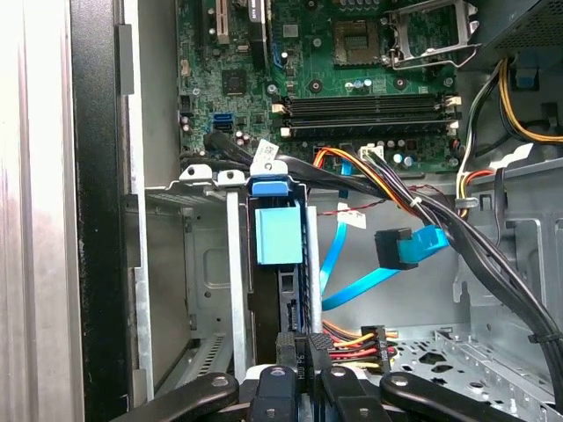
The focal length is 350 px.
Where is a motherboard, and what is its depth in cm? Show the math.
Position in the image: (294, 74)
Edge pixels: (179, 87), (455, 87)
Apparent size = 455 − 179 = 276 px
True size ≈ 24.4 cm
Depth = focal length × true size / apparent size = 350 × 24.4 / 276 = 30.9 cm
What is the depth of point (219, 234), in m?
0.316
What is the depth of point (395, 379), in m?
0.108
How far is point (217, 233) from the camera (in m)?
0.316
